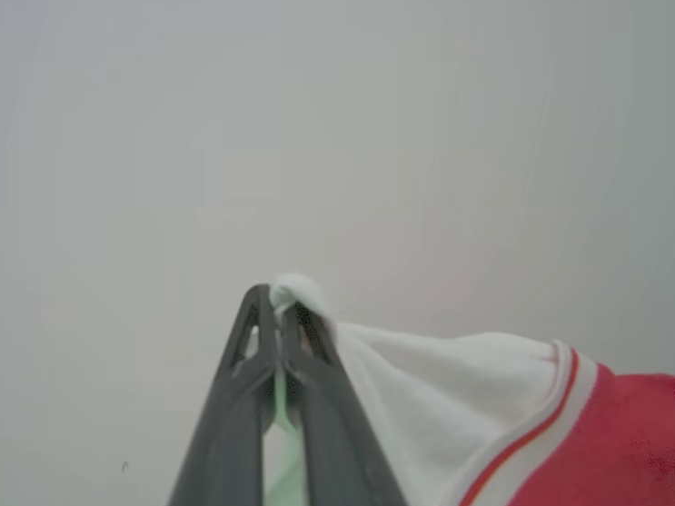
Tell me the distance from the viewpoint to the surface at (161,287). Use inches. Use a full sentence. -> From where the picture was taken, the surface at (161,287) is about 12 inches away.
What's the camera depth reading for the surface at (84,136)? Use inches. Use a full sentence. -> The surface at (84,136) is at a depth of 12 inches.
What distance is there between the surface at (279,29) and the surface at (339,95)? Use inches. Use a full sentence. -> Between the surface at (279,29) and the surface at (339,95), the distance is 3 inches.
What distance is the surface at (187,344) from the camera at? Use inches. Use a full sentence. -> By my estimate, the surface at (187,344) is 12 inches from the camera.
